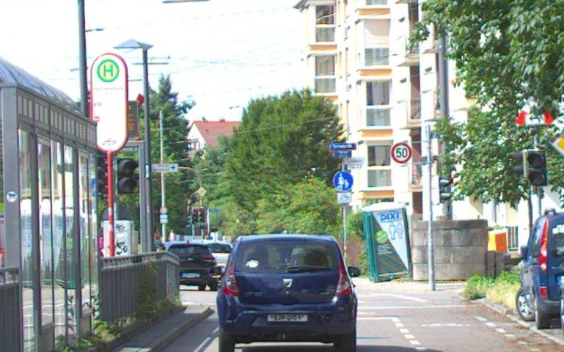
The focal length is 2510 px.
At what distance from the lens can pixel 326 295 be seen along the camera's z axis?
29.7m

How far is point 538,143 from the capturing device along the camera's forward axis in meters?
57.3

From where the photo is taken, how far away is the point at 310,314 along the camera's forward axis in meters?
29.4

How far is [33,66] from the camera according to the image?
24.9m

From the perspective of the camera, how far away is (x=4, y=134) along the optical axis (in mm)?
24915

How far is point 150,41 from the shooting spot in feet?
142

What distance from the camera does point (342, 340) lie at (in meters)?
30.4

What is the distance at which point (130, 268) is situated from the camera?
104 ft
